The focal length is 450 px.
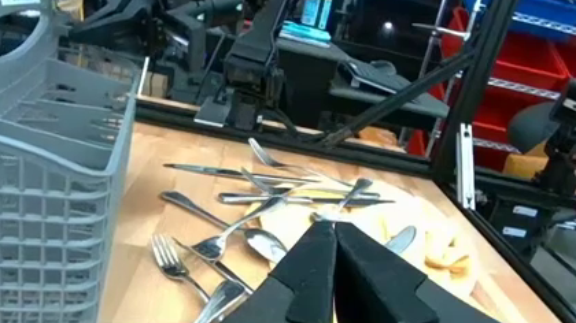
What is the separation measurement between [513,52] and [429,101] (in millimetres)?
1435

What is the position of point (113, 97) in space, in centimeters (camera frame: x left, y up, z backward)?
(18.1, 6.6, -45.5)

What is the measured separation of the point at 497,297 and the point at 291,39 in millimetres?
1010

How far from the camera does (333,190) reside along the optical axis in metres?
0.621

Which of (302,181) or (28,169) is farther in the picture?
(302,181)

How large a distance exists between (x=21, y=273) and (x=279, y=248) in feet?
0.792

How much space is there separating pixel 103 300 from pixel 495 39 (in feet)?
2.356

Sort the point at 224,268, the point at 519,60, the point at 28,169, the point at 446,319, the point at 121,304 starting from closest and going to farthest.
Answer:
the point at 446,319 < the point at 28,169 < the point at 121,304 < the point at 224,268 < the point at 519,60

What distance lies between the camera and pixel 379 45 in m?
3.368

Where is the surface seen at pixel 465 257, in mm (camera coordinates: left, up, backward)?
(-201, -110, -504)

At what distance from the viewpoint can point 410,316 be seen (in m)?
0.061

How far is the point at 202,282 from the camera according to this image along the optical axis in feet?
1.221

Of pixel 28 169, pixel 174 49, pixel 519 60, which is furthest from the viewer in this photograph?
pixel 519 60

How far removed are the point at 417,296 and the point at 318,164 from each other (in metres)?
0.732

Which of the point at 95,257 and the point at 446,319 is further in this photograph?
the point at 95,257

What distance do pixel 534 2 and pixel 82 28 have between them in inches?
92.81

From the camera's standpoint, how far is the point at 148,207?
0.497m

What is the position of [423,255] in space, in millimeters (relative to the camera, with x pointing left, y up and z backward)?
(-141, -99, -466)

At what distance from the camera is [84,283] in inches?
10.16

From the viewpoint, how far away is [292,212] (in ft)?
1.658

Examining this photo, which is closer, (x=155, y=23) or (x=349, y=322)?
(x=349, y=322)

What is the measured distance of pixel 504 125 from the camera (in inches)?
92.79

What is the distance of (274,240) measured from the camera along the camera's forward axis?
0.446m
